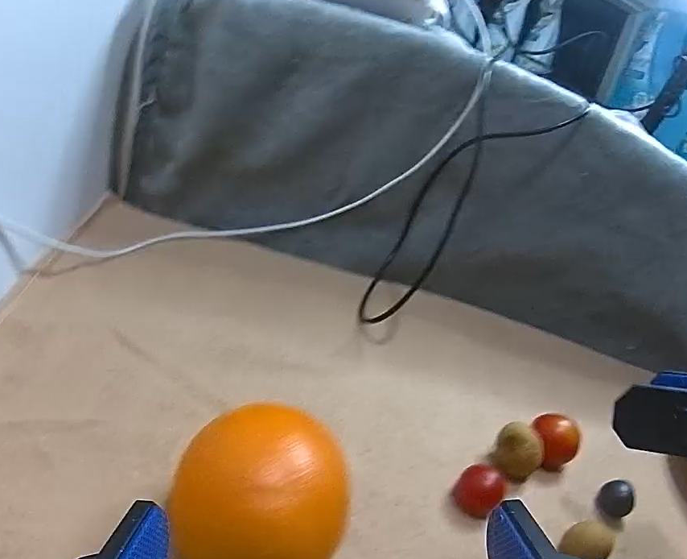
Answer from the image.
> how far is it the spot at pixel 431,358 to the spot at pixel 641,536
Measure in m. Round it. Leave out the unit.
0.18
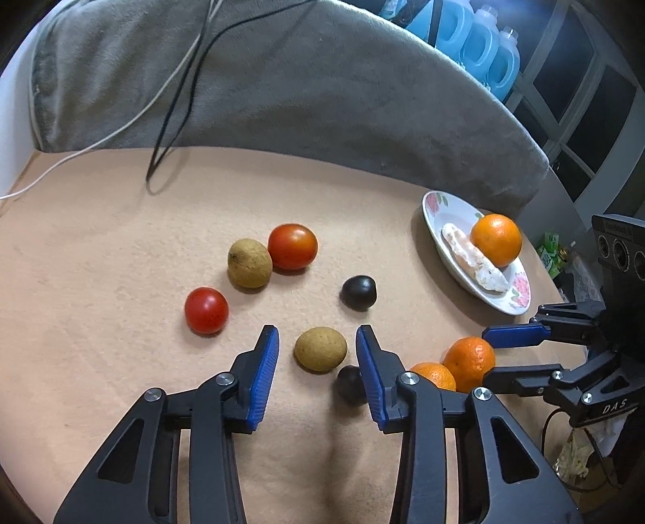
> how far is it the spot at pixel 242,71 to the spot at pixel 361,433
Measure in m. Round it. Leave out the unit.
0.30
